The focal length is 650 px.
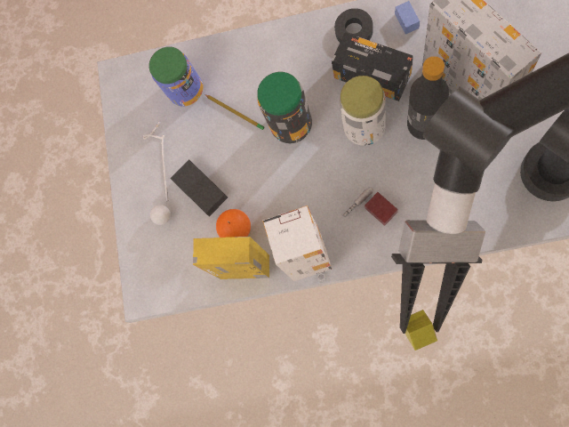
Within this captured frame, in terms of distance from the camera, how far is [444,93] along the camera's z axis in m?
0.994

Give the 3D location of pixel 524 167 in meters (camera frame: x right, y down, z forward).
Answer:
(0.397, -0.076, 1.075)

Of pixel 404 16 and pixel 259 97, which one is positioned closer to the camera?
pixel 259 97

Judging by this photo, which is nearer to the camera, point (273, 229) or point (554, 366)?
point (273, 229)

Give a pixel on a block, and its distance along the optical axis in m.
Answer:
[407,17], 1.172 m

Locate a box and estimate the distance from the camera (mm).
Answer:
(372,64), 1113 mm

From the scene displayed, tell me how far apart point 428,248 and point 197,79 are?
565 mm

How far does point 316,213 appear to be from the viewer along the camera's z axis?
1.143 meters

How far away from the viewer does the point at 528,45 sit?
93.5 cm

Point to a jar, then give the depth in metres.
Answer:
(363, 110), 1.022 metres

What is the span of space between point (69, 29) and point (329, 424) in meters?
1.634

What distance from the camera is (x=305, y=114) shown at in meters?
1.098

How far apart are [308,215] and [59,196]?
149.8 cm

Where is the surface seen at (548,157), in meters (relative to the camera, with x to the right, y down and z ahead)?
(0.407, -0.086, 0.999)

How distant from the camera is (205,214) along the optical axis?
1.173 meters

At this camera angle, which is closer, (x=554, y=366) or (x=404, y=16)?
(x=404, y=16)

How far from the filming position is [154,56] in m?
1.133

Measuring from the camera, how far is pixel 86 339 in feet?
6.815

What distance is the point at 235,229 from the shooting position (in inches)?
43.41

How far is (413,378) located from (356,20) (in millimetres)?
1122
